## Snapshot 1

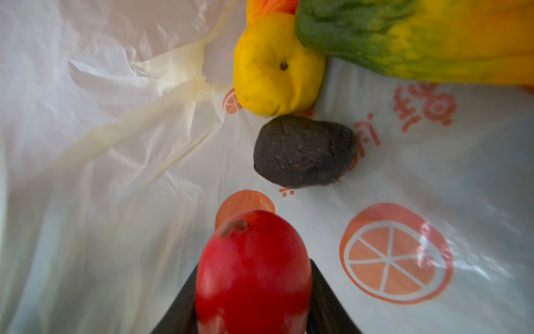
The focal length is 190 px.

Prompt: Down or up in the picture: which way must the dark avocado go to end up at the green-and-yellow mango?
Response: up

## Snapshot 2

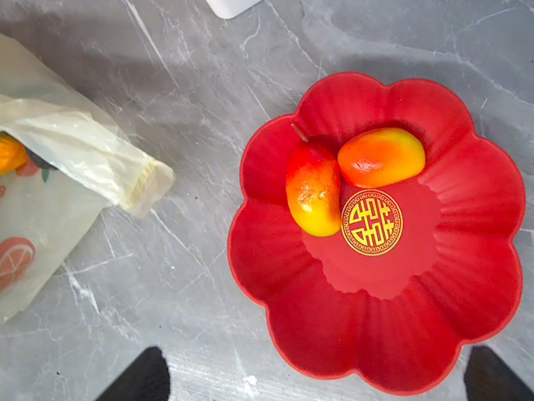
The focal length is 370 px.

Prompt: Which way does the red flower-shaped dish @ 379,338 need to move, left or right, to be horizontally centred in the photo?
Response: left

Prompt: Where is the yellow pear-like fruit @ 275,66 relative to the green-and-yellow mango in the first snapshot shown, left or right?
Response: left

